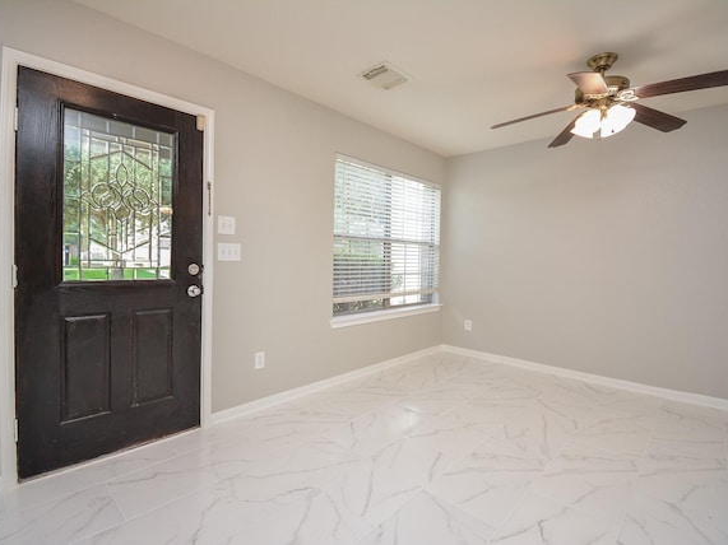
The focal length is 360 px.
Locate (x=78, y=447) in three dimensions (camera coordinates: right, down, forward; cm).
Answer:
(-160, 98, 195)

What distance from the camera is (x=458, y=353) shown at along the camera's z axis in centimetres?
463

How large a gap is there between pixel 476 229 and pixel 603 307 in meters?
1.57

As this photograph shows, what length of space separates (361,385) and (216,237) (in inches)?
74.6

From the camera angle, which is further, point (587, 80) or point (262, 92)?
point (262, 92)

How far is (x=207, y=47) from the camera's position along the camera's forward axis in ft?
7.57

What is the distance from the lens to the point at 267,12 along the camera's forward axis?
1.96m

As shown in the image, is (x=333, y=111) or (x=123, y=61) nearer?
(x=123, y=61)

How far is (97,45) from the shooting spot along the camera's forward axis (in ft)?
6.41

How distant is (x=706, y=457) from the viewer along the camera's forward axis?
7.62 feet

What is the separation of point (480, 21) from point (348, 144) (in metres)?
1.61

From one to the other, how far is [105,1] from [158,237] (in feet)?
4.19

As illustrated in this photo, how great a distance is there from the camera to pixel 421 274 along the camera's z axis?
15.0ft

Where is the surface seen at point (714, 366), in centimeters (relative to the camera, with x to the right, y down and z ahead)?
(294, 79, 315)

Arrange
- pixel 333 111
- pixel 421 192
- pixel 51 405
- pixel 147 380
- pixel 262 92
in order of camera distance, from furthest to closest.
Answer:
pixel 421 192
pixel 333 111
pixel 262 92
pixel 147 380
pixel 51 405

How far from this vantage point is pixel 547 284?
399 centimetres

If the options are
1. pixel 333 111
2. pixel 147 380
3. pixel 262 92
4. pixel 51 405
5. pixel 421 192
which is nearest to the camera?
pixel 51 405

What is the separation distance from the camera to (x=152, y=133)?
2.20 m

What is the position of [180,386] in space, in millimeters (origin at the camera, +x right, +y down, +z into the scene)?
(-1228, 760, 2352)

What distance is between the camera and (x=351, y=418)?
2691mm

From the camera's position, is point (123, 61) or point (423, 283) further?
point (423, 283)

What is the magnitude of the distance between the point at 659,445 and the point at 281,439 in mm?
2500

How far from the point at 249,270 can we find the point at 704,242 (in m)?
3.81
